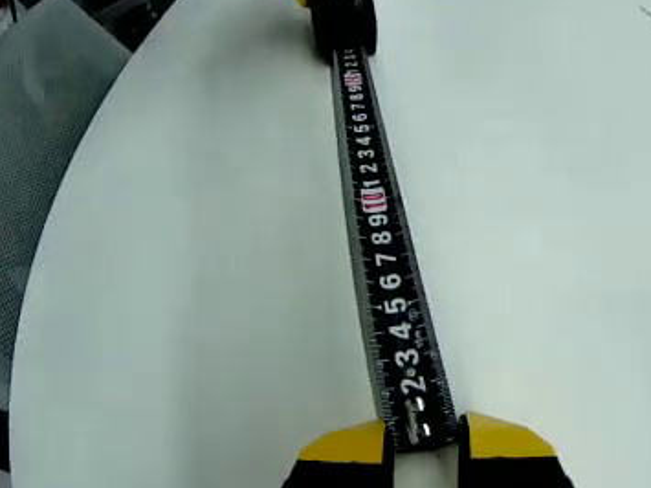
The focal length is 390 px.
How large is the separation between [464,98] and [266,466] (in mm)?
215

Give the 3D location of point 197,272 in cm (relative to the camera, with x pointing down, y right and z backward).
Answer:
(1.4, -6.6, -18.9)

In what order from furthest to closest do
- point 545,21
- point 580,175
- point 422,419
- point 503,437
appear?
point 545,21 > point 580,175 > point 422,419 > point 503,437

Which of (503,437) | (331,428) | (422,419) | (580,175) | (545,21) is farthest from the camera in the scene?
(545,21)

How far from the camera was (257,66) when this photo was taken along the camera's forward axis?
0.286 metres

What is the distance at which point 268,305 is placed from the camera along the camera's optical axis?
16.7 centimetres

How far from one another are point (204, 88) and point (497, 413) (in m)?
0.301

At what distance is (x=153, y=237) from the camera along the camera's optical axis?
212mm

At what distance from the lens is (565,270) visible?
5.38 inches

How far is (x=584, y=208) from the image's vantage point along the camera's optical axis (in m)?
0.149

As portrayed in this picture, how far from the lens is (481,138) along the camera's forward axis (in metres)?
0.186

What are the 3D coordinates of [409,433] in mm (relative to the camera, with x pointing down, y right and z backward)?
(60, 23, -109)

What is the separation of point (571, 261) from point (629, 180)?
0.064m

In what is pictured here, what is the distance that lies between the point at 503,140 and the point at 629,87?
0.380 ft

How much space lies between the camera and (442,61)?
0.233m

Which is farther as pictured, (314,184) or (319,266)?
(314,184)

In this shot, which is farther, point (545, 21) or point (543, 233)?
point (545, 21)

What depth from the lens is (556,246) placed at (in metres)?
0.143

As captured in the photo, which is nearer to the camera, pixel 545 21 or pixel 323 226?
pixel 323 226

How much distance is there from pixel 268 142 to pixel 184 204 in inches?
2.44

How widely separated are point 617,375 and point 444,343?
0.227ft

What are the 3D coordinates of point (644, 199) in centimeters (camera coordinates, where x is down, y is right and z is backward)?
(-2.2, 15.2, -14.1)

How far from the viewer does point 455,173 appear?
178mm
